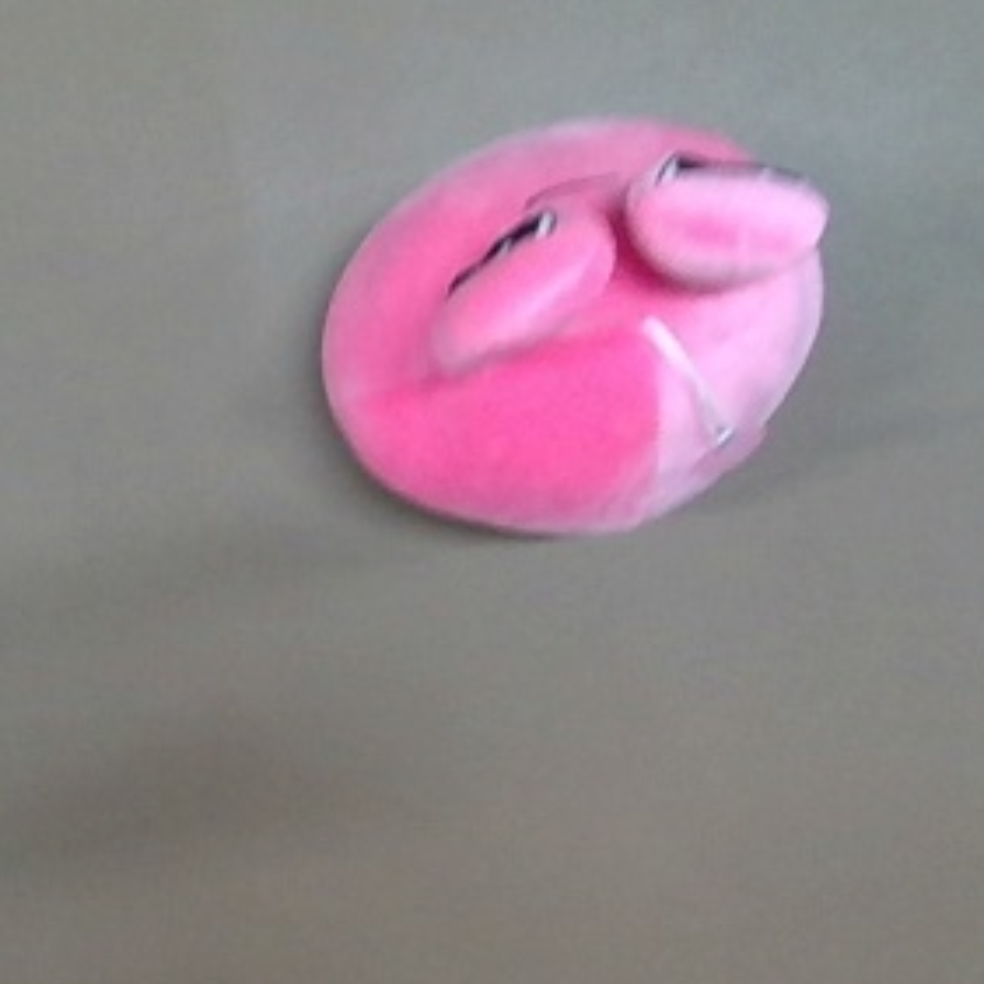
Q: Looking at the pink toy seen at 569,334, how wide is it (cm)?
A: about 18.5 cm
